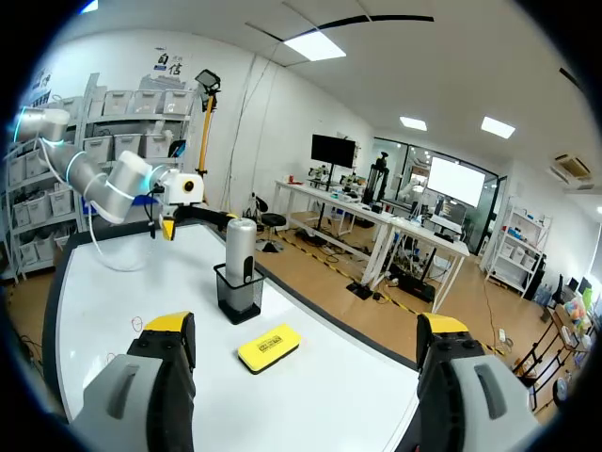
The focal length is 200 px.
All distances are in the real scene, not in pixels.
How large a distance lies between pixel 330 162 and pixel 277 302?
92.97 inches

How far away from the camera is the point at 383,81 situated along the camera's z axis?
7.552ft

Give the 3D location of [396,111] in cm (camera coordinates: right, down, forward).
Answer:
(193.4, -254.9, 337.0)

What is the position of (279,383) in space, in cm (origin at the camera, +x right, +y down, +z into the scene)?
(-4.1, 23.8, 24.0)

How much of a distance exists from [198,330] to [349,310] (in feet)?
4.892

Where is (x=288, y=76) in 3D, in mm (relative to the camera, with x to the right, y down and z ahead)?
(-287, -2472, 2476)

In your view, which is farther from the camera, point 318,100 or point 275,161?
point 318,100

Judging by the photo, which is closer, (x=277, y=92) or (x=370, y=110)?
(x=277, y=92)

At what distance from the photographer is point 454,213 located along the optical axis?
1631 millimetres

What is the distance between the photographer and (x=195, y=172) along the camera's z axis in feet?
6.688

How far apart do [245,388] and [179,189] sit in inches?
14.90

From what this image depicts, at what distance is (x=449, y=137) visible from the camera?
138.31 inches

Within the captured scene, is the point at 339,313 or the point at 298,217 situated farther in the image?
the point at 298,217

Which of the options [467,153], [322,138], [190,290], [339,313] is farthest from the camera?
[467,153]

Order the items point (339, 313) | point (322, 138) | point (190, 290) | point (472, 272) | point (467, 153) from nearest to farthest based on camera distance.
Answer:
point (190, 290) → point (339, 313) → point (322, 138) → point (472, 272) → point (467, 153)

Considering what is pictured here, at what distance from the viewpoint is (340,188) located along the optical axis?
2.702 metres

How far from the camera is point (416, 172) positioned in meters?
4.861

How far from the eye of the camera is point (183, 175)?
1.103ft

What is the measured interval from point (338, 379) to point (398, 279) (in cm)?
215.5

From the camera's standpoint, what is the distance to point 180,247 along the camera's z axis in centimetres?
53.9

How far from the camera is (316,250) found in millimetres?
2586

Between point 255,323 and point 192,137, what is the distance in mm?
2329

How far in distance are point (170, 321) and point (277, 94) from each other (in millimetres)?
3251
